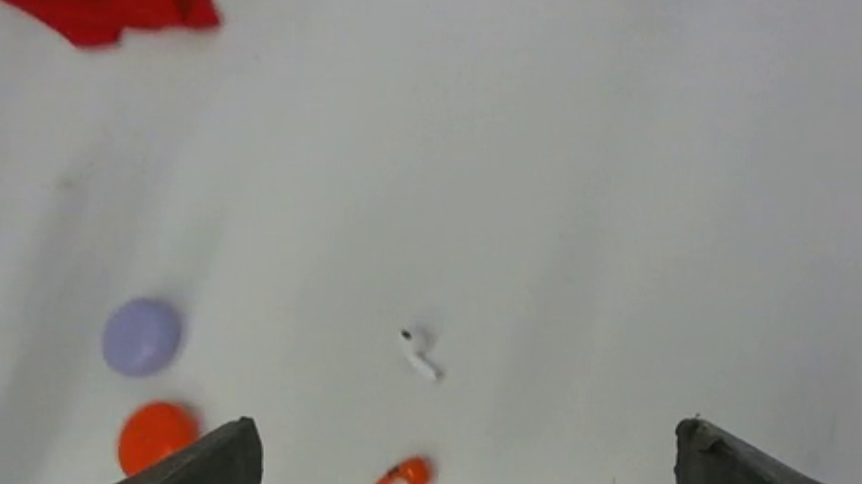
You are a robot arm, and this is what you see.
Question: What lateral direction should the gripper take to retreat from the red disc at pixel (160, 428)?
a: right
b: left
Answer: a: right

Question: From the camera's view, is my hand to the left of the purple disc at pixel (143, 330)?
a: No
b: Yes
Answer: a: No

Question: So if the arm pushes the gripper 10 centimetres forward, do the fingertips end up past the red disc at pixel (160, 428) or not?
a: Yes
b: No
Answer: b: No

